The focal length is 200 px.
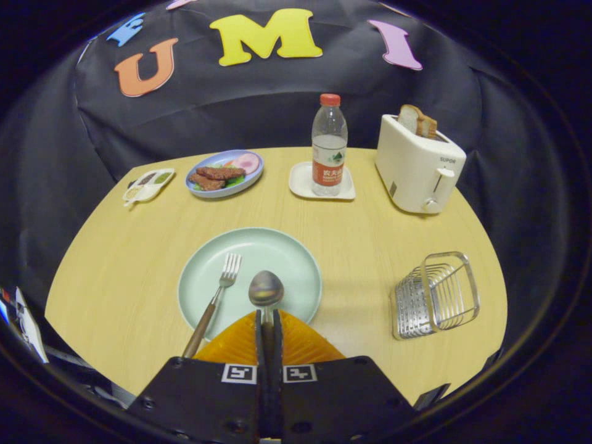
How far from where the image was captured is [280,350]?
0.268 ft

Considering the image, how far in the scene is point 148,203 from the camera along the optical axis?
420 millimetres

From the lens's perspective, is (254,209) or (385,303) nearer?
(385,303)

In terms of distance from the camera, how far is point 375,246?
12.45 inches

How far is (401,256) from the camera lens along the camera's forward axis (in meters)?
0.30

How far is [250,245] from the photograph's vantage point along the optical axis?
314mm

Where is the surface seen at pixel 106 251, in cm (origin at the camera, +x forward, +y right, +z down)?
(30.4, -44.5, 8.0)

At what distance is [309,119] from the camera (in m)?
0.59

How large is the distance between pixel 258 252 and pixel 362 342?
8.80 inches

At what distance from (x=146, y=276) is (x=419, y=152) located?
1.750 feet

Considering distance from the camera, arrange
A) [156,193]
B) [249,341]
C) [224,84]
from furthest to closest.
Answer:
[224,84], [156,193], [249,341]

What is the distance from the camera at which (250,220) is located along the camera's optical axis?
0.37 meters

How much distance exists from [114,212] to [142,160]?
1.389 ft

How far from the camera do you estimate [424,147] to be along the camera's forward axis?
247 millimetres

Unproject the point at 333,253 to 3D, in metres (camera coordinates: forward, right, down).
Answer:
(0.310, 0.061, 0.057)

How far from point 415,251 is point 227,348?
1.099ft

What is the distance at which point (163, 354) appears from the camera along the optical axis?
17.4 cm

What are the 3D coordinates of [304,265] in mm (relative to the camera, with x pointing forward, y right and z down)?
(280, 14, 71)

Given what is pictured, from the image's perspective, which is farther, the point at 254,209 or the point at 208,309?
the point at 254,209

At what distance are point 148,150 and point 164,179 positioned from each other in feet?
1.22

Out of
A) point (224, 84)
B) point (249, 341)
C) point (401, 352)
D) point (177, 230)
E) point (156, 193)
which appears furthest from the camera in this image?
point (224, 84)

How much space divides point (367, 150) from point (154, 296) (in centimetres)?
68.2

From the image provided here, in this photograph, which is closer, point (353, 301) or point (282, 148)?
point (353, 301)
